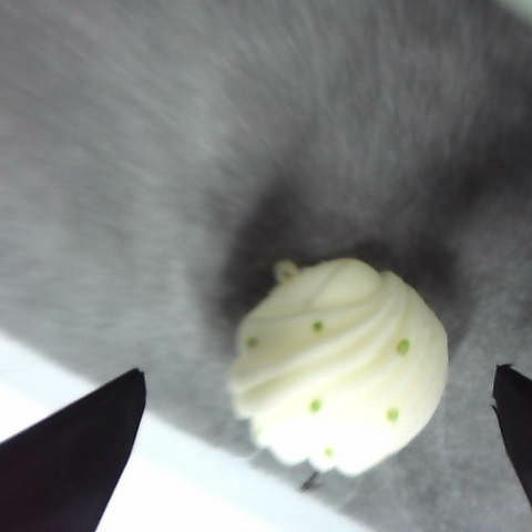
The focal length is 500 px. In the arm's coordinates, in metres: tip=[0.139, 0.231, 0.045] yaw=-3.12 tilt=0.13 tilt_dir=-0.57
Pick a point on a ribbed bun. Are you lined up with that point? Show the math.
Ribbed bun: at (338, 364)
Going straight down, the gripper lands at: (323, 384)
Gap right in the picture ≈ 0.003 m
Gap up in the picture ≈ 0.007 m
Picture right, in the arm's axes = (cos(yaw), sin(yaw)) = (cos(-3.12), sin(-3.12)) = (-1.000, -0.022)
Picture up, in the arm's axes = (-sin(yaw), cos(yaw)) = (0.022, -1.000)
Move = gap right · picture right + gap up · picture up = 0.003 · (-1.000, -0.022) + 0.007 · (0.022, -1.000) = (-0.003, -0.007) m
Target = tip + move = (0.139, 0.231) + (-0.003, -0.007) = (0.136, 0.224) m
Length of the move = √((-0.003)² + (-0.007)²) = 0.008 m
Lined up (within 0.02 m)? 0.008 < 0.02, so yes
